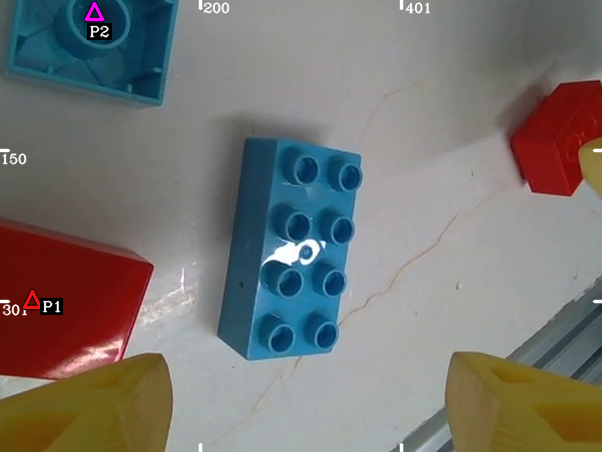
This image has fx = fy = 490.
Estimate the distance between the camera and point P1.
about 4.2 in
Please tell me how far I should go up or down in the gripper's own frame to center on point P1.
up 0.2 in
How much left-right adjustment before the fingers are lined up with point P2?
left 1.9 in
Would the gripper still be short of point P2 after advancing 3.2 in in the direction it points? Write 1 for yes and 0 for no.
0
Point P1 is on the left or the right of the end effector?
left
